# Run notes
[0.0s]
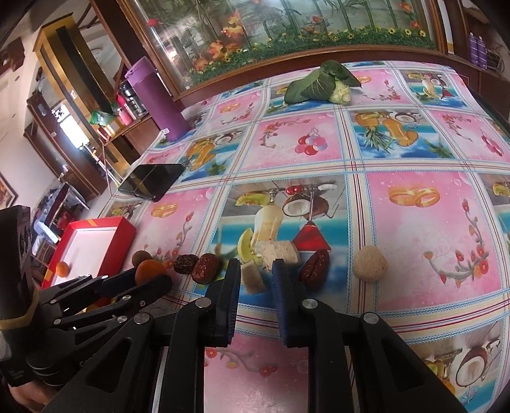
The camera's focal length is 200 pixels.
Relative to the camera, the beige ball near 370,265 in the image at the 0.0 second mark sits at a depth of 10.7 cm.
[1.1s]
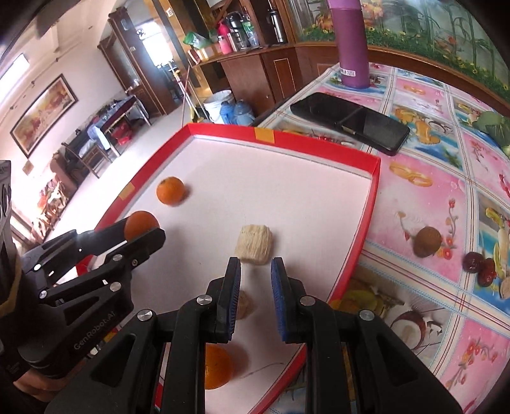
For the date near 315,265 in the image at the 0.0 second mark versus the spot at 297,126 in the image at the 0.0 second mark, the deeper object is the spot at 297,126 in the image at the 0.0 second mark.
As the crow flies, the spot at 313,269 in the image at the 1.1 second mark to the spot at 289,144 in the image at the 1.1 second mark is 12.5 cm.
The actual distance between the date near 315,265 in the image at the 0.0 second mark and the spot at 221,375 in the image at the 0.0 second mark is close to 10.2 cm.
